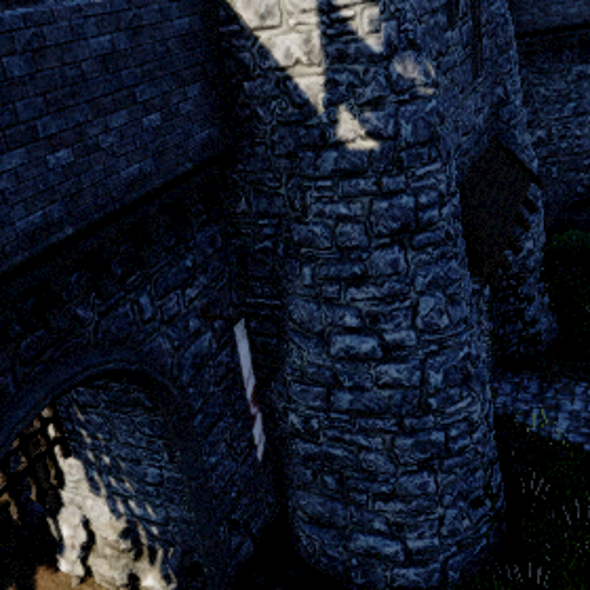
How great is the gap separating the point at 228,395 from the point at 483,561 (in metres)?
5.83

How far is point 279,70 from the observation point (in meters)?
10.6

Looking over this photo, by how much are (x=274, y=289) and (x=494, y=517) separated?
20.2 ft

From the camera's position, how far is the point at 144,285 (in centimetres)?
1030

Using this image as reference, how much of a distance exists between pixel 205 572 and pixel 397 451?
428 centimetres

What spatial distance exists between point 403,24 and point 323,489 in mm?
8532

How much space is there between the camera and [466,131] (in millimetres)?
14831

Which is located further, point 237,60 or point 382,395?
point 382,395

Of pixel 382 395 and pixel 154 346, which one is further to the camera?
pixel 382 395

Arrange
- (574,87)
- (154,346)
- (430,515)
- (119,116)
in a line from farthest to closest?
(574,87)
(430,515)
(154,346)
(119,116)

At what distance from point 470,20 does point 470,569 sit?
11.2 m

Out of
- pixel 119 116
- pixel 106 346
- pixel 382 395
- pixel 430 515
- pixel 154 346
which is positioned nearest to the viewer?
pixel 119 116

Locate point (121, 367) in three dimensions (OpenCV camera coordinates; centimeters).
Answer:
(-251, 102, 960)

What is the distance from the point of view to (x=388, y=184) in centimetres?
1056

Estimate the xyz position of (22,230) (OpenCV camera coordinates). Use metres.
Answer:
(-3.10, -0.74, 7.43)

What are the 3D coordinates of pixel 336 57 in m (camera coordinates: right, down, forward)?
(0.61, -3.62, 10.12)

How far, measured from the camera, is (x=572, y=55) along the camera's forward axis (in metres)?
24.2

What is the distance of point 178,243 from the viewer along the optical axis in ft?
35.8

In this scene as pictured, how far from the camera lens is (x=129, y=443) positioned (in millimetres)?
12443

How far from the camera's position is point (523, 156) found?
18.2m

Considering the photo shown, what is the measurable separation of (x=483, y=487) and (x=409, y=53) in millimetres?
8055

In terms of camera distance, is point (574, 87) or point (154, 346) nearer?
point (154, 346)

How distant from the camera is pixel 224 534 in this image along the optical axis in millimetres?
13238
